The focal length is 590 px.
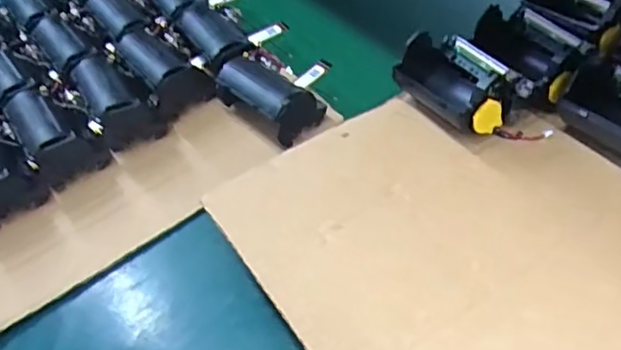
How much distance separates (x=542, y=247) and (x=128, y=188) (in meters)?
0.262

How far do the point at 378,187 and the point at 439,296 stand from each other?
0.072 m

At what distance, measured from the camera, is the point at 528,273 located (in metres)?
0.292

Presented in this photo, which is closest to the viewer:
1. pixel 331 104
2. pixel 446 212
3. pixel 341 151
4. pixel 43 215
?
pixel 446 212

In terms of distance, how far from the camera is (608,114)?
13.70 inches

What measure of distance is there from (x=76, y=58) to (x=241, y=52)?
122 millimetres

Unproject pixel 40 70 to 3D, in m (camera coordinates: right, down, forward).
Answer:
(-0.202, -0.078, 0.444)

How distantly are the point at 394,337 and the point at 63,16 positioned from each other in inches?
14.16

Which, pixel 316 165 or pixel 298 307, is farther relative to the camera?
pixel 316 165

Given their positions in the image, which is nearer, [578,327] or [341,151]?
[578,327]

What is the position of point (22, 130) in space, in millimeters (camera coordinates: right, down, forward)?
(-189, -29, 388)

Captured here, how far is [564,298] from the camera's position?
282 millimetres

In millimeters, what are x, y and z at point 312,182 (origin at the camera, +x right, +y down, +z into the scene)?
(1, 4, 335)

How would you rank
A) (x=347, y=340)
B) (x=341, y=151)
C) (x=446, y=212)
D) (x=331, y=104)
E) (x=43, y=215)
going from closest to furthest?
1. (x=347, y=340)
2. (x=446, y=212)
3. (x=341, y=151)
4. (x=43, y=215)
5. (x=331, y=104)

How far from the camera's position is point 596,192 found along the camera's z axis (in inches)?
12.69

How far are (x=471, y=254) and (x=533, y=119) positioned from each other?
11.1 centimetres

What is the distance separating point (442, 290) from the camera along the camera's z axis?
0.289 m

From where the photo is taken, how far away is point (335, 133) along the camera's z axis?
0.364 metres

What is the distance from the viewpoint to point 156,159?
16.40 inches

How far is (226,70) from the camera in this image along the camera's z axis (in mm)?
410

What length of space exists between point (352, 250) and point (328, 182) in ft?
0.157

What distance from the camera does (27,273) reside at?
1.201 feet

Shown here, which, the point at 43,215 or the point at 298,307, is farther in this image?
the point at 43,215
